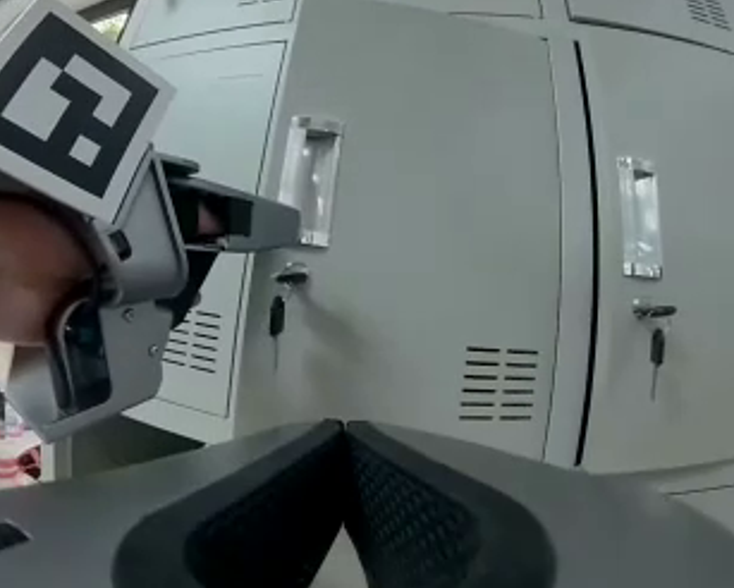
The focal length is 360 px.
[request] Say whether the door @ x=431, y=221 is located less than 40cm from the camera that shot this. (yes/no)
[reply] Yes.
